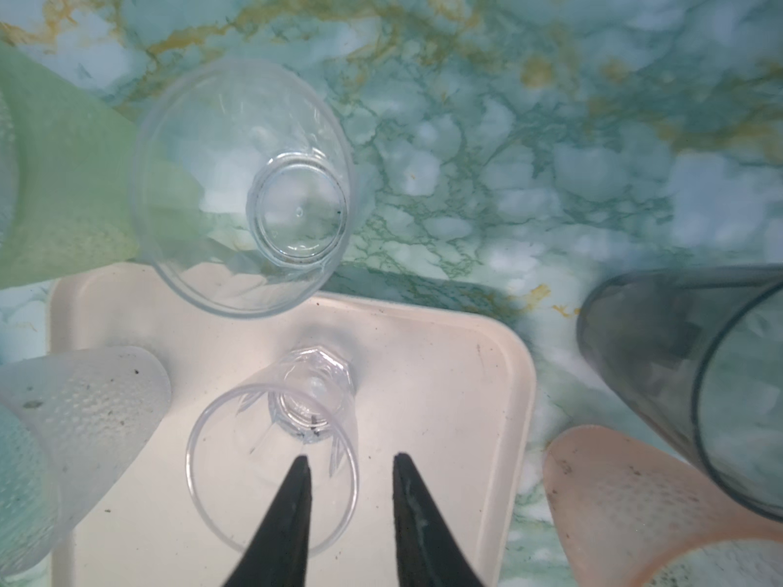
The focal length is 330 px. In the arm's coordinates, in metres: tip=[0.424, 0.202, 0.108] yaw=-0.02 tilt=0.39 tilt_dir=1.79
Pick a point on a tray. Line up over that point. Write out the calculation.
Tray: pixel (443, 368)
Going straight down, the gripper lands at: (361, 364)
Gap right in the picture ≈ 0.045 m
Gap up in the picture ≈ -0.001 m
Picture right, in the arm's axes = (cos(yaw), sin(yaw)) = (cos(-0.02), sin(-0.02)) = (1.000, -0.020)
Picture up, in the arm's axes = (-sin(yaw), cos(yaw)) = (0.020, 1.000)
Move = gap right × picture right + gap up × picture up = 0.045 × (1.000, -0.020) + (-0.001) × (0.020, 1.000) = (0.045, -0.002) m
Target = tip + move = (0.424, 0.202) + (0.045, -0.002) = (0.469, 0.200) m
Distance to move = √(0.045² + (-0.002)²) = 0.045 m
Lined up before moving (within 0.02 m)? 0.045 ≥ 0.02, so no
